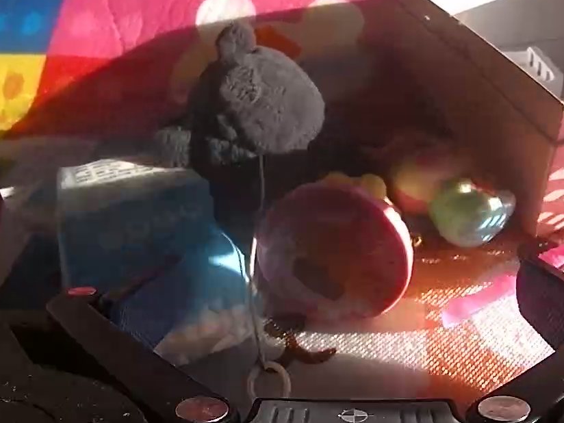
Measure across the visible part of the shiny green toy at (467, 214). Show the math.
Physical size ≈ 3.3 cm
Edge pixels: (429, 201), (503, 227)
Size in the image = √((503 − 429)² + (227 − 201)²) = 78 px
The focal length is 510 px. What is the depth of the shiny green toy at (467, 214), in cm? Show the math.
Depth = focal length × physical size / size in the image = 510 × 3.3 / 78 = 21.6 cm
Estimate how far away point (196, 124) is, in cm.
20.2
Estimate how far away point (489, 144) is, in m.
0.239
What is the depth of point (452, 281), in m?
0.201
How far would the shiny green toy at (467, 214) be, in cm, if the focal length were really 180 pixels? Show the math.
Depth = focal length × physical size / size in the image = 180 × 3.3 / 78 = 7.6 cm
